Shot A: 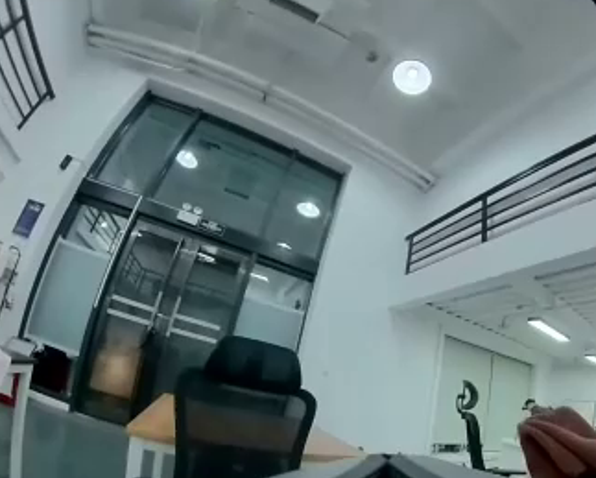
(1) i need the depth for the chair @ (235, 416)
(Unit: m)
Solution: 0.85 meters
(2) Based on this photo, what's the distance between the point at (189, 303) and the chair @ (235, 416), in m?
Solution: 2.82 meters
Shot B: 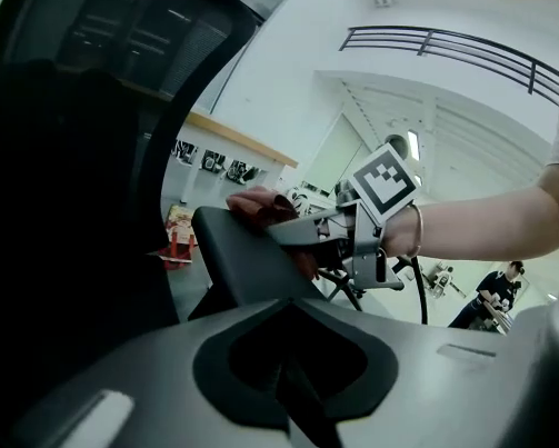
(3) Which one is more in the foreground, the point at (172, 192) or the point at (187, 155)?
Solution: the point at (172, 192)
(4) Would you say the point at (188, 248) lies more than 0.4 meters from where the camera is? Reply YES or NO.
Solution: YES
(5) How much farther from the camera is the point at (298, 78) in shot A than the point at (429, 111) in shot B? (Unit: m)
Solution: 2.50 meters
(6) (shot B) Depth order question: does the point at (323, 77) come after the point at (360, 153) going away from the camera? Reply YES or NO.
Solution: NO
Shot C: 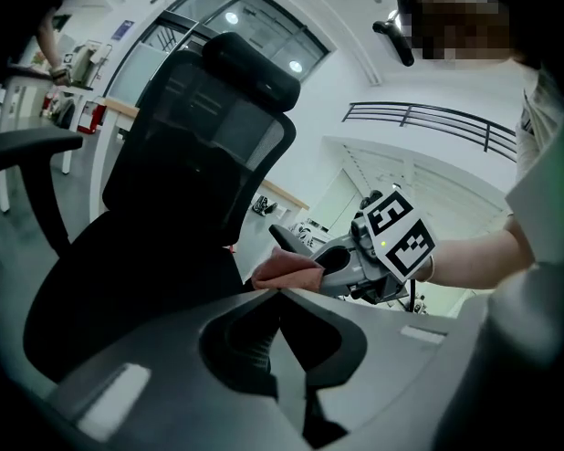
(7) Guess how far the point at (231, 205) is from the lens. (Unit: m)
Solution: 0.46 meters
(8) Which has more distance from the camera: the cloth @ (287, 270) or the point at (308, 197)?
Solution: the point at (308, 197)
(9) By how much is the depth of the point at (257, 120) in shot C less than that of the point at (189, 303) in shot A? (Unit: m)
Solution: 3.05 meters
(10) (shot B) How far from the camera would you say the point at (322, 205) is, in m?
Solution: 4.05 meters
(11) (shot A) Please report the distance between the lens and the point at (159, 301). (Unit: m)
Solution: 3.35 meters
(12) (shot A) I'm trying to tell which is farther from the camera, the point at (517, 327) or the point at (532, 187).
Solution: the point at (517, 327)
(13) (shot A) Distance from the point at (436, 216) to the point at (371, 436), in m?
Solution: 3.26 meters
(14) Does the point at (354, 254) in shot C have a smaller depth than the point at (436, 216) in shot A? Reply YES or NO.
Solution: YES
